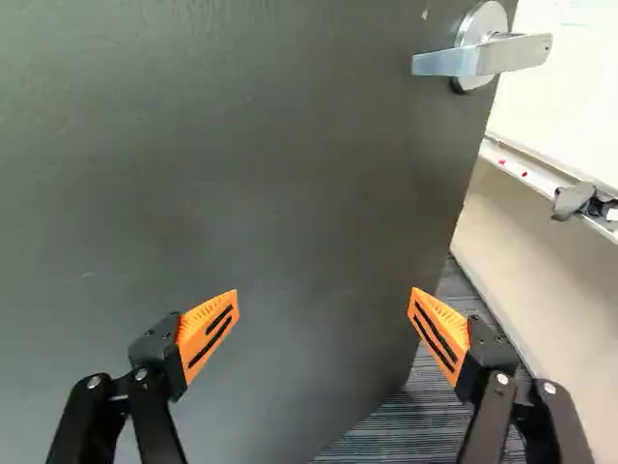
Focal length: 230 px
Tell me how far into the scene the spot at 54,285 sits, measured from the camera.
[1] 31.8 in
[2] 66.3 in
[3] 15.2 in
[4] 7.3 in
4
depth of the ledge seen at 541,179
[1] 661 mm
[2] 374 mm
1
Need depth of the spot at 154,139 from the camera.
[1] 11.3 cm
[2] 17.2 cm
2
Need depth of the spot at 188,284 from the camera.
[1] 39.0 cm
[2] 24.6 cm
2
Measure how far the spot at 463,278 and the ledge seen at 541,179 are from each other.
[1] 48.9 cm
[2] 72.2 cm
2
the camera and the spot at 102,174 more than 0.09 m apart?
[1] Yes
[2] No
1
